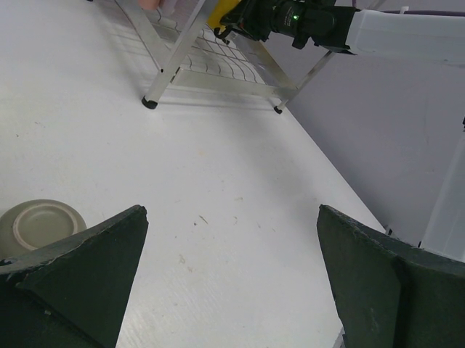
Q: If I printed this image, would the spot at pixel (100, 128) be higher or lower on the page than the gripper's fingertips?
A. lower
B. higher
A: B. higher
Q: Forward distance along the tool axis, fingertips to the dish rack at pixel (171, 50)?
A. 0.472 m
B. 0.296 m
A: B. 0.296 m
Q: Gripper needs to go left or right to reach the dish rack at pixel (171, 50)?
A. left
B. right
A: A. left
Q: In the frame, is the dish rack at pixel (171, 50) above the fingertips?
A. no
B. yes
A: B. yes
